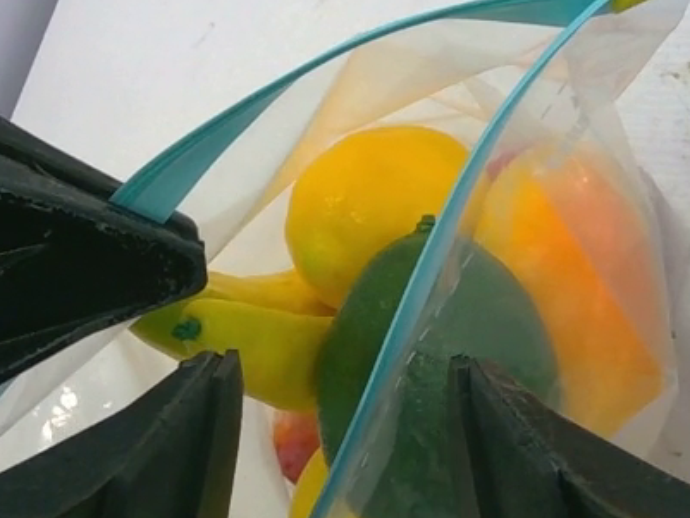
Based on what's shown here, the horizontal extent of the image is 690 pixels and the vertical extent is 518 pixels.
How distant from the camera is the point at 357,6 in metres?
0.473

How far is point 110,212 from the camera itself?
14.9cm

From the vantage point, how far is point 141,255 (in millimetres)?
156

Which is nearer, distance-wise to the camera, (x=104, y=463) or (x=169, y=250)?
(x=104, y=463)

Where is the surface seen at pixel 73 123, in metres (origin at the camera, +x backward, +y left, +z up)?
(-0.575, 0.207, 0.104)

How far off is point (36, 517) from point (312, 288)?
0.156 m

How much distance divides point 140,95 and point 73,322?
42.2cm

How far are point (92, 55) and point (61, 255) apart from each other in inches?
19.46

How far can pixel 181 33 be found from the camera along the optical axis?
548 mm

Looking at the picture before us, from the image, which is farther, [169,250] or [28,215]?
[169,250]

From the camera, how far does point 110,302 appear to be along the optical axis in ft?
0.520

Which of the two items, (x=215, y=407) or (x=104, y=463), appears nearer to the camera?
(x=104, y=463)

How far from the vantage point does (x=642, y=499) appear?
0.243 ft

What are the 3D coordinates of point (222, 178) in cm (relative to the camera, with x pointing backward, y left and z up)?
(-17.0, 2.7, 1.8)

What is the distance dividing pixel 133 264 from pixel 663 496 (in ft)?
0.371

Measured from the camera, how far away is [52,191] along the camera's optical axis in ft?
0.462

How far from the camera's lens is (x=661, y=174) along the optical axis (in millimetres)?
342

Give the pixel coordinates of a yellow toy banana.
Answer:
[234,339]
